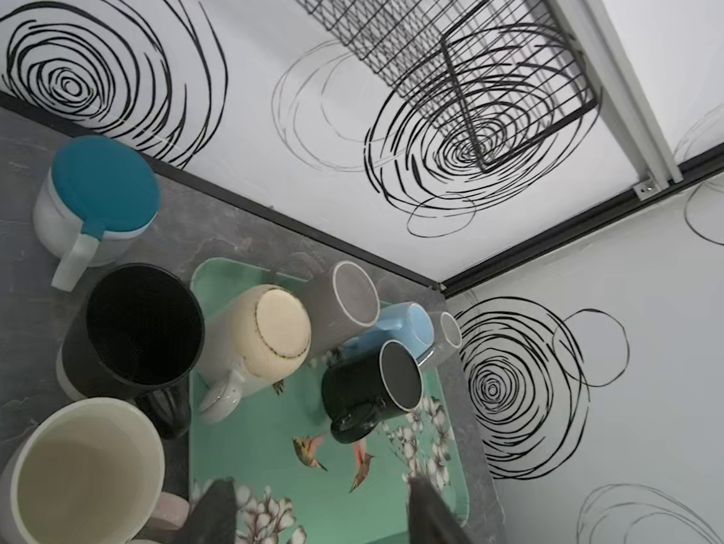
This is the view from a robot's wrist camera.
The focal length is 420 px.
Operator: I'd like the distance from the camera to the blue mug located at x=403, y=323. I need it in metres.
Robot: Close to 0.531m.
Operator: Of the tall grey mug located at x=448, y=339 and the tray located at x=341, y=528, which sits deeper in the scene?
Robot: The tall grey mug.
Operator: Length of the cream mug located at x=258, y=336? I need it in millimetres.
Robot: 118mm.
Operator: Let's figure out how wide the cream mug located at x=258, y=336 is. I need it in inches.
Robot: I'd estimate 3.1in.
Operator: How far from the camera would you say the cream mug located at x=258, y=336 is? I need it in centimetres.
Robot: Looks like 37.0cm.
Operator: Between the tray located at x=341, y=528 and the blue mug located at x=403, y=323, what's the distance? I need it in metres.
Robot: Somewhere around 0.228m.
